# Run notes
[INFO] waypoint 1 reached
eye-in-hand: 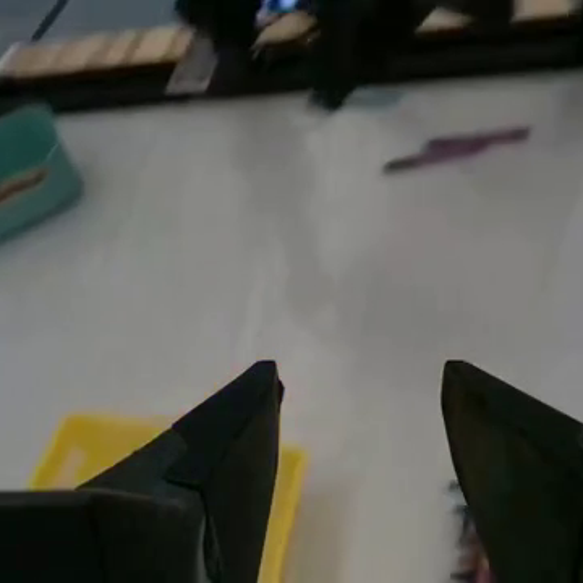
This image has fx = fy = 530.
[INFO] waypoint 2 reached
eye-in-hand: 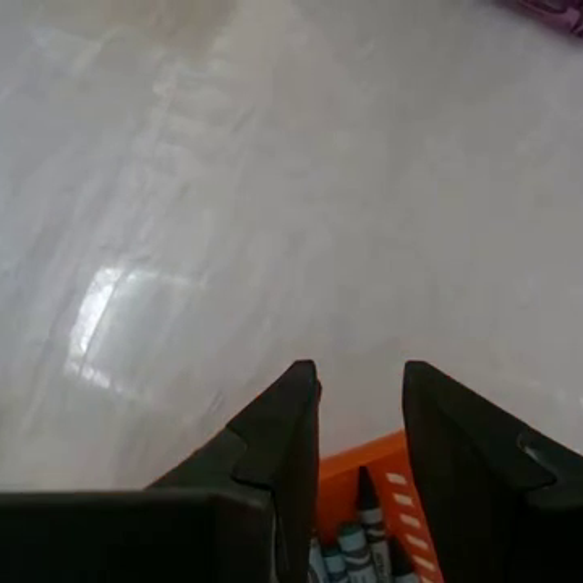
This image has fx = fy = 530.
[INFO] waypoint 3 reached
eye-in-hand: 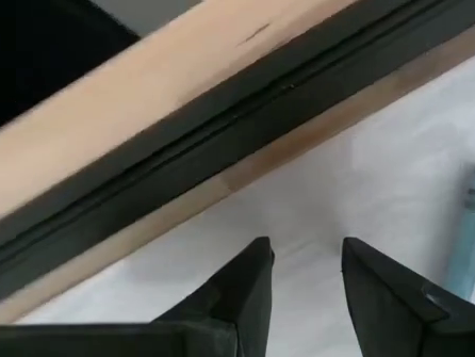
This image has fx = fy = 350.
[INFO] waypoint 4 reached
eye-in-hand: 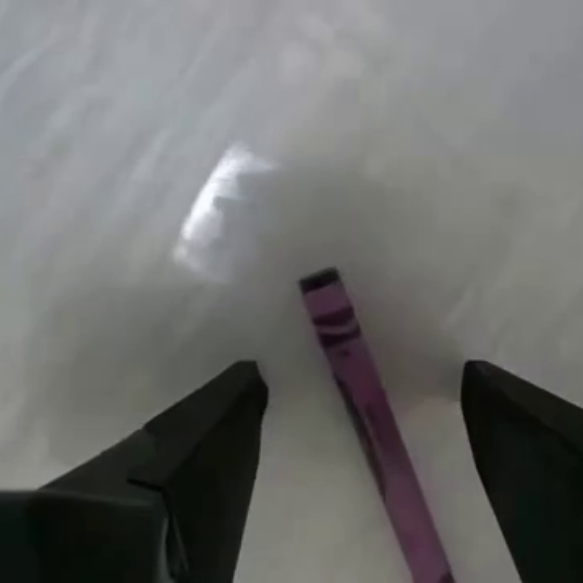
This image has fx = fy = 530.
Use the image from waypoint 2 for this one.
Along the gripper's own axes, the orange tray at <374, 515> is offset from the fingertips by 1cm right, 7cm down and 4cm forward.
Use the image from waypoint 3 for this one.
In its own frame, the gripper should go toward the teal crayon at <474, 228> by 5cm right and 1cm up.
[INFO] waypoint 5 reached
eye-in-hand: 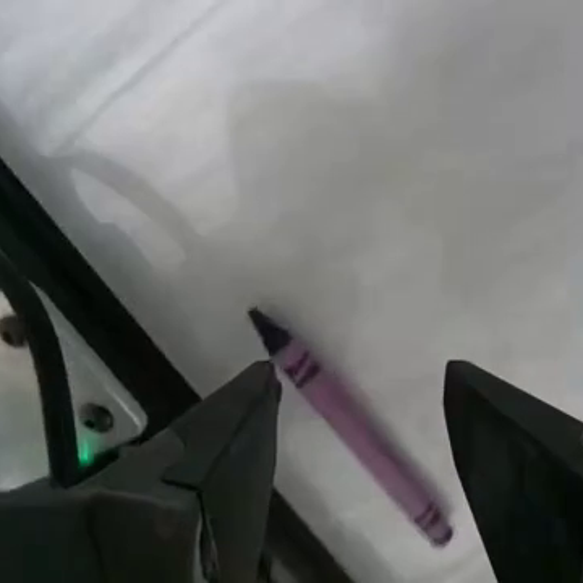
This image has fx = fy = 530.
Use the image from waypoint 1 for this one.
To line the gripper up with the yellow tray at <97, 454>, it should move 15cm left and 15cm down.
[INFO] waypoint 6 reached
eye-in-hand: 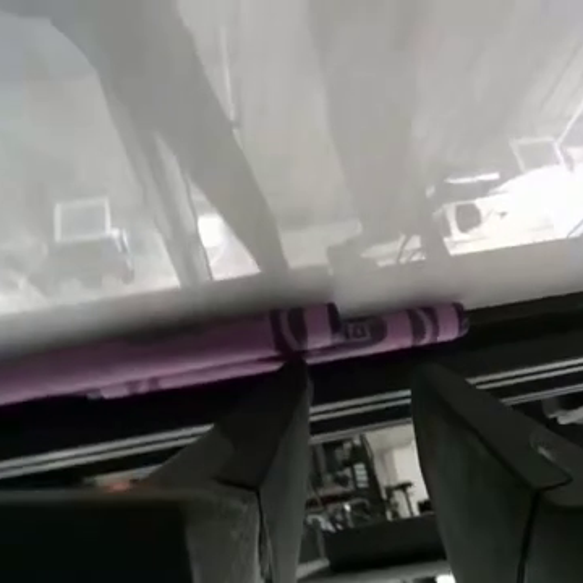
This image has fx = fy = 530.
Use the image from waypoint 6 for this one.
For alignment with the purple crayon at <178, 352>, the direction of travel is left.
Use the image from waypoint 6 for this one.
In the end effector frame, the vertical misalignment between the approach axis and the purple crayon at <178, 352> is 1cm up.
